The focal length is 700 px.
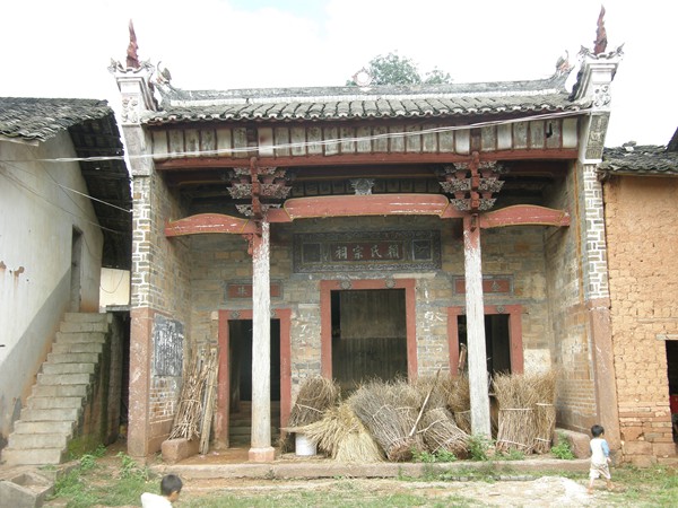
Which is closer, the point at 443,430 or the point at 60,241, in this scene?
the point at 443,430

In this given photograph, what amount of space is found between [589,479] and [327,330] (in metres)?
4.87

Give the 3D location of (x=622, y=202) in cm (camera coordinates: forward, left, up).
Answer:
(999, -407, 74)

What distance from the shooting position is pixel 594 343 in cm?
966

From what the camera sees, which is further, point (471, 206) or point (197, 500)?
point (471, 206)

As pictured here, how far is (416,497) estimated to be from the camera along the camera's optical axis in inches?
310

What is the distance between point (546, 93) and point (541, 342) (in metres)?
4.27

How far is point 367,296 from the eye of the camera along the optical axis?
14.7 m

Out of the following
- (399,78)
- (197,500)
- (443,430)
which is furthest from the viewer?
(399,78)

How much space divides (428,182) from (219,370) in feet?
15.6

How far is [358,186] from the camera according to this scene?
10609 mm

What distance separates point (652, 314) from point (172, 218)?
7364 millimetres

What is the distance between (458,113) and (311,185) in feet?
9.82

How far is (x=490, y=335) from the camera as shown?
14781 mm

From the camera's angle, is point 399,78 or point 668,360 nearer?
point 668,360

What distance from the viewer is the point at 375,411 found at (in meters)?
9.61

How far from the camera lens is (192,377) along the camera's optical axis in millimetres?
11336

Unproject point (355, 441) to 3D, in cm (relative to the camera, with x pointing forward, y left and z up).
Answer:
(948, -22, -257)

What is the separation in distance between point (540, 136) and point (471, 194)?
4.32 feet

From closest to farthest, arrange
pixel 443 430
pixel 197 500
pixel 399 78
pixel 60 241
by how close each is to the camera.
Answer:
pixel 197 500 < pixel 443 430 < pixel 60 241 < pixel 399 78

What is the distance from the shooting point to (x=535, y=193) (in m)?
12.1

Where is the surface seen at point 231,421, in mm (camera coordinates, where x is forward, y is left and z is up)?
(13414, 2083, -3239)

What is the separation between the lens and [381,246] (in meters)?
12.1
